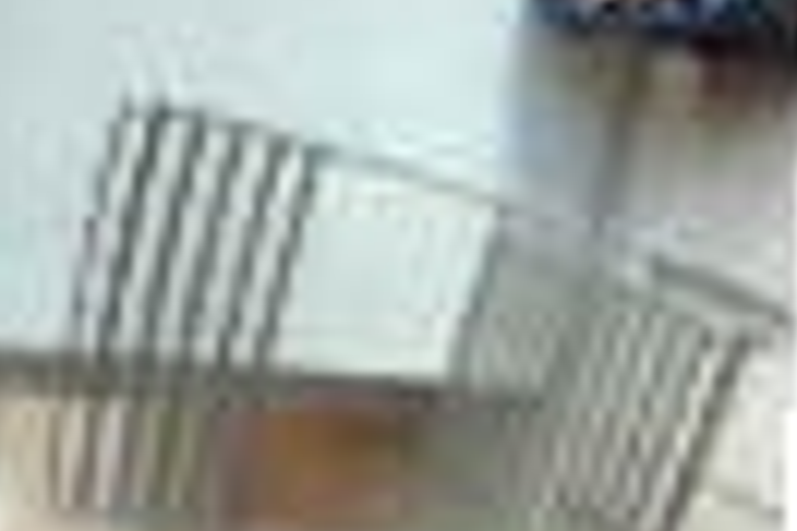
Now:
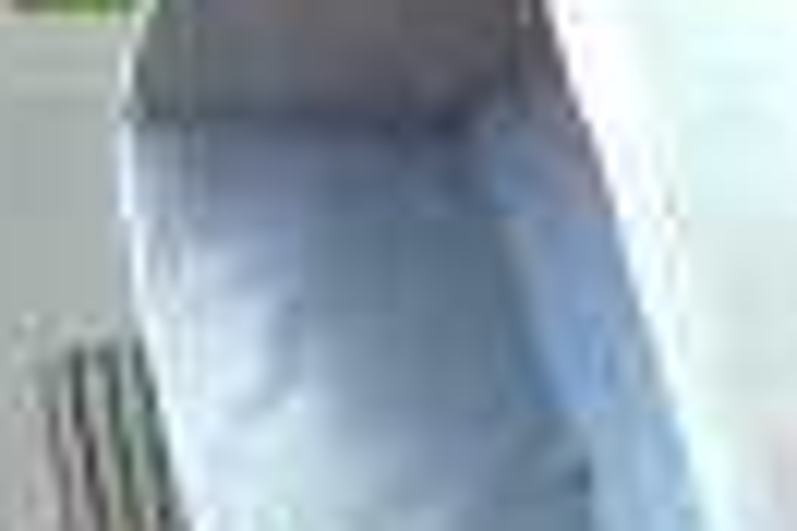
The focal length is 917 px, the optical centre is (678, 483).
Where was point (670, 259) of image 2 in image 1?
moved
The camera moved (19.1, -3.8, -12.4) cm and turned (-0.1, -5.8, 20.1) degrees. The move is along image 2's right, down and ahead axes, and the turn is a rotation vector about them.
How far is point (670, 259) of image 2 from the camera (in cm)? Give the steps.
Same point in image 1: it moved, so can't triangulate
Depth by eye ~ 11.5 cm
